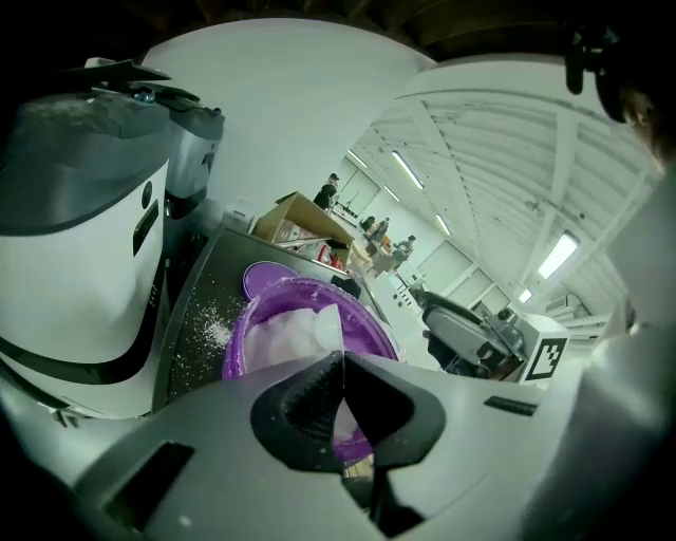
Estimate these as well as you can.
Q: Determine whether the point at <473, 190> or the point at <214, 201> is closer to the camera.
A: Comparing the point at <473, 190> and the point at <214, 201>, the smaller distance from the camera belongs to the point at <214, 201>.
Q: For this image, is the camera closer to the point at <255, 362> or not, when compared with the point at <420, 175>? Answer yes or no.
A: yes
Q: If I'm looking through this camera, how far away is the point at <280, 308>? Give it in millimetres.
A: The camera sees the point at <280, 308> at a depth of 177mm.
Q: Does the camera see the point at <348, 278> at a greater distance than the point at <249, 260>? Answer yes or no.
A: yes
